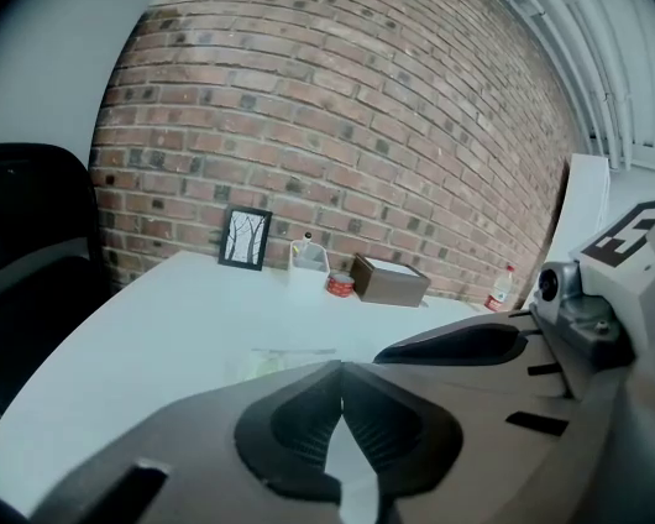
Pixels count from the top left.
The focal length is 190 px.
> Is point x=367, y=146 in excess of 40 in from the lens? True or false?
false
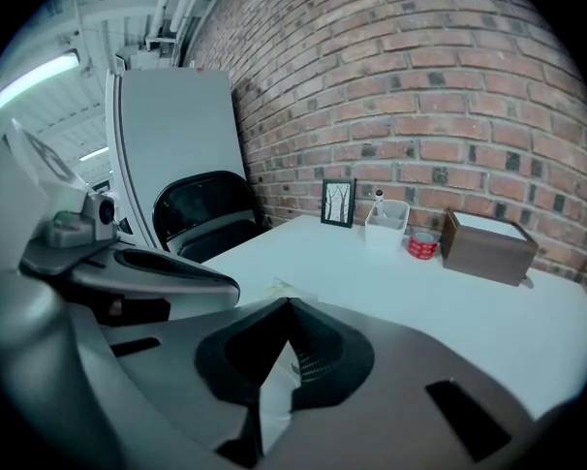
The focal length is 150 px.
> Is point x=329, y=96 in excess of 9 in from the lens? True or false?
true
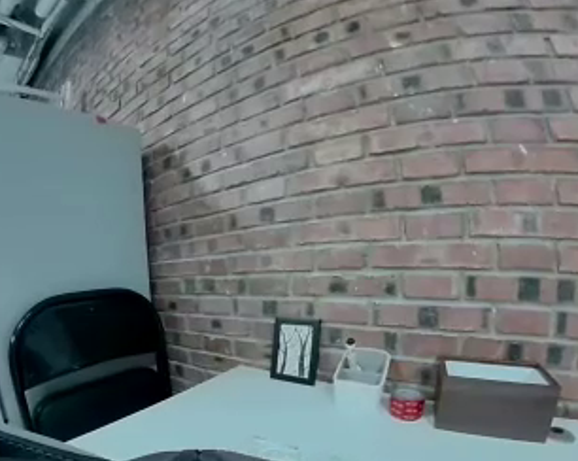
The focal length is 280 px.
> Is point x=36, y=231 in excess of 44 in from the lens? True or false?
false
